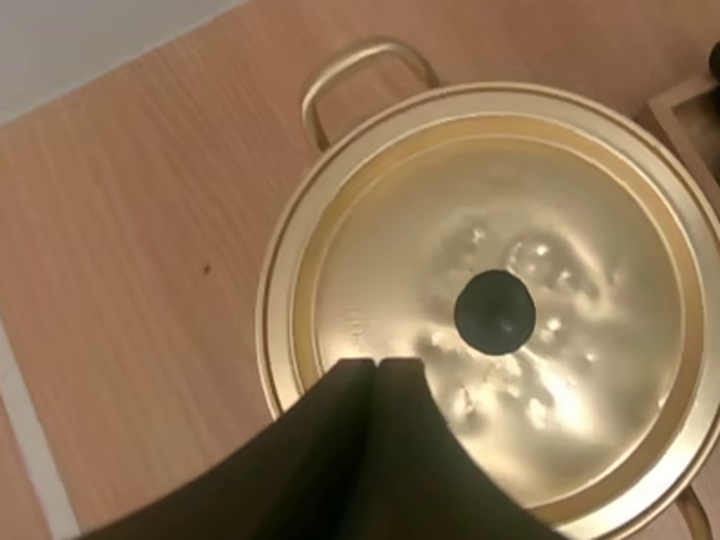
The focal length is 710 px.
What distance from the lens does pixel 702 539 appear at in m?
0.217

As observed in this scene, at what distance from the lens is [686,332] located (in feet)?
0.788

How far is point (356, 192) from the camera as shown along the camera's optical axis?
0.265 meters

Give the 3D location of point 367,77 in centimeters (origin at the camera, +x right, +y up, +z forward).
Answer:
(0.4, 9.6, 34.9)

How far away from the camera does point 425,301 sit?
25.3 centimetres

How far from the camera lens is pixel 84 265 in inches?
14.27

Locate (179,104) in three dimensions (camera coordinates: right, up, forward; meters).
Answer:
(-0.089, 0.083, 0.365)

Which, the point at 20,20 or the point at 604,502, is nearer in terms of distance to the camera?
the point at 604,502

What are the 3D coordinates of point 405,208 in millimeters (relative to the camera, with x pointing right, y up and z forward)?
(17, 23, 262)

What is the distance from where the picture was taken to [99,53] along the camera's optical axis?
1.180 feet

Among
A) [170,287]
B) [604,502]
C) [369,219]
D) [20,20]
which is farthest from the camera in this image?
[170,287]

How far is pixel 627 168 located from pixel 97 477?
0.885 feet

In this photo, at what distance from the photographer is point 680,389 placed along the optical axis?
0.238 meters

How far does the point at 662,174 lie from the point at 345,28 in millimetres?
183

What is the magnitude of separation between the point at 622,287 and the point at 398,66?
0.166 meters

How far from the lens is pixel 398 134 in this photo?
0.860 feet

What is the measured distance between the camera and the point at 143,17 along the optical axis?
1.136 ft

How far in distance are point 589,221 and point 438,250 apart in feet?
0.183

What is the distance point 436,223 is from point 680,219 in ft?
0.289

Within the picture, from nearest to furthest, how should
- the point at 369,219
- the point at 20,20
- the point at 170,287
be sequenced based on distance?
the point at 369,219
the point at 20,20
the point at 170,287

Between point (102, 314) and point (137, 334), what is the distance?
0.066 feet

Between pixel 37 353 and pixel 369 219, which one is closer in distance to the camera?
pixel 369 219
